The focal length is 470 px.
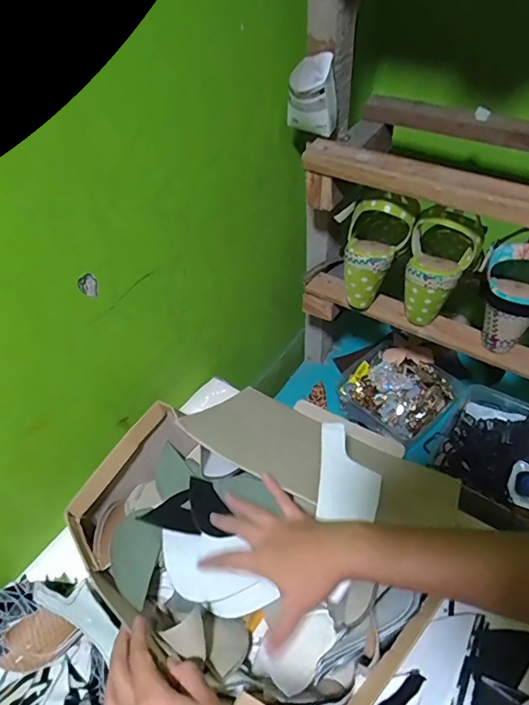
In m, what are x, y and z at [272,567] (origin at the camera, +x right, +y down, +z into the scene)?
(0.007, 0.191, 0.419)

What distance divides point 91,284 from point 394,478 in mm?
430

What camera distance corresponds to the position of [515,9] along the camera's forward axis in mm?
707

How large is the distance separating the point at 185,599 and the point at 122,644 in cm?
9.1

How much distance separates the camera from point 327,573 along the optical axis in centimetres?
39.9

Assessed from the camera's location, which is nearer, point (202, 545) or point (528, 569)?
point (528, 569)

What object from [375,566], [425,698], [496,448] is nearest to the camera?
[375,566]

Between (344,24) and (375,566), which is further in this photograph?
(344,24)

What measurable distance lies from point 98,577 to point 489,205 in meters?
0.529

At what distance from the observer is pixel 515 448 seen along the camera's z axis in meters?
0.695

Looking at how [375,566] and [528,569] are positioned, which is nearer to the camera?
[528,569]

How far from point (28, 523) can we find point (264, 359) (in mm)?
478

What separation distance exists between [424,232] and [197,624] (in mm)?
603

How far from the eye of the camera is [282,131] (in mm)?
623

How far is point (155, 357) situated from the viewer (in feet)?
2.012

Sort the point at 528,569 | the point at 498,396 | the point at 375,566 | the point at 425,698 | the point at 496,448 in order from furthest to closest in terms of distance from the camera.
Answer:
the point at 498,396 → the point at 496,448 → the point at 425,698 → the point at 375,566 → the point at 528,569

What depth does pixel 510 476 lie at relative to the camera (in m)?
0.671

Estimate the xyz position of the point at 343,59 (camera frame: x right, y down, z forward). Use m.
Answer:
(0.094, -0.348, 0.561)

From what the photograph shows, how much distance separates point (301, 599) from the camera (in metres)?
0.408

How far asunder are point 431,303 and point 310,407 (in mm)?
221

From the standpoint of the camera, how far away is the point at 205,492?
544 millimetres

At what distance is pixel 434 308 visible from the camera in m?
0.592

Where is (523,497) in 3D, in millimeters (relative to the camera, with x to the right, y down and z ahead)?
(355, 199, 648)
